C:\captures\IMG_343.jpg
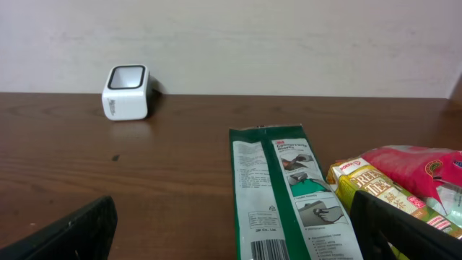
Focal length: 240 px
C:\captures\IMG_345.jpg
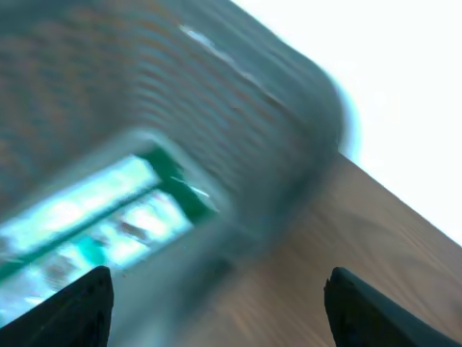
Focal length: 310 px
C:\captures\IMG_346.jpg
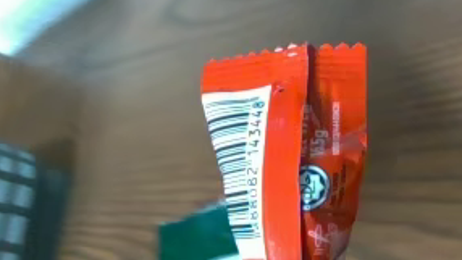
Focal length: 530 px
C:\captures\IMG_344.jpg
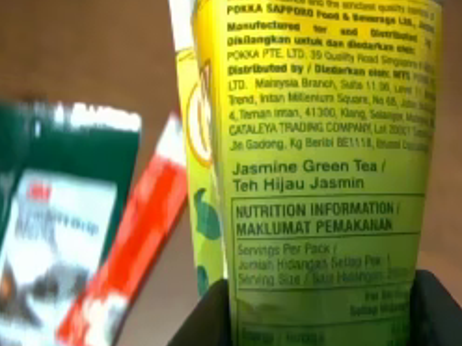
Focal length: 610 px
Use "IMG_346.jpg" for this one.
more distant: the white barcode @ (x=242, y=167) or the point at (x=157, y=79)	the point at (x=157, y=79)
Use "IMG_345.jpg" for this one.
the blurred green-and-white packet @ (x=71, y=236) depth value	39.5 cm
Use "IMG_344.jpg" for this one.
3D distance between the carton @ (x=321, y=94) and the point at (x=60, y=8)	37.4 cm
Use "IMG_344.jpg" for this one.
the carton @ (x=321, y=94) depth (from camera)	8.0 cm
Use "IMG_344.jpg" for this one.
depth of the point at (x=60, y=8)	41.7 cm
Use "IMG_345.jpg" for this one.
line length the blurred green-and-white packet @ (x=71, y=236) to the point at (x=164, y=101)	21.8 cm
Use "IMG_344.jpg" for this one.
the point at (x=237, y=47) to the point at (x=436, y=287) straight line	4.4 cm
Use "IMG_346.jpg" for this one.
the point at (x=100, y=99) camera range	61.4 cm
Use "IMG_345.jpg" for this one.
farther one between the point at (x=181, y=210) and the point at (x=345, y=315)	the point at (x=181, y=210)
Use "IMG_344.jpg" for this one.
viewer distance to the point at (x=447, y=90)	35.1 cm
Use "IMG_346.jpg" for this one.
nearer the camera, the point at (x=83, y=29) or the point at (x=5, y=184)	the point at (x=5, y=184)
